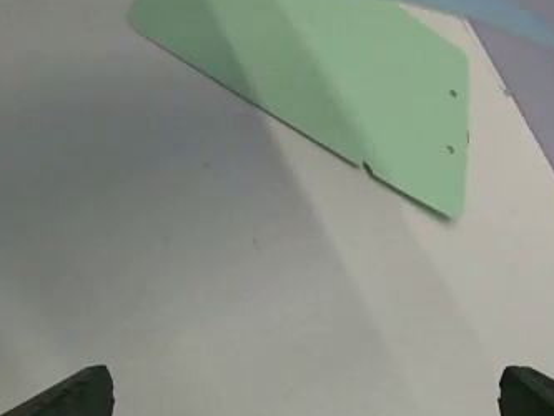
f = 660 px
[request] How much farther forward along the tool axis is the green board at (333, 60) than the fingertips?
[reply] 41.9 centimetres
[request] How much lateral travel brings the tool tip in line with the green board at (333, 60)?
[reply] right by 2.2 centimetres
